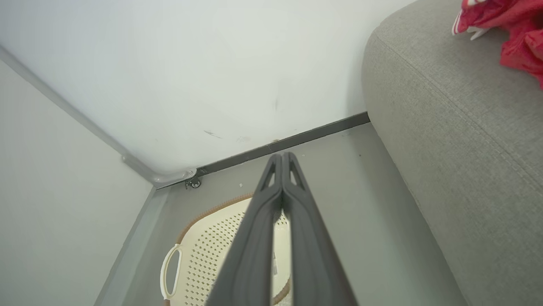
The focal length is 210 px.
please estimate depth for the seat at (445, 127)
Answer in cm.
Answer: 24.0 cm
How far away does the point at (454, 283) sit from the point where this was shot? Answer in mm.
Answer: 368 mm
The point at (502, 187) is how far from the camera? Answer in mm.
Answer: 176 mm
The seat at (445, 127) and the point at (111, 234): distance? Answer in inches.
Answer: 34.8 in
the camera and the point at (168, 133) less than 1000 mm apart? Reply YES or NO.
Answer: YES
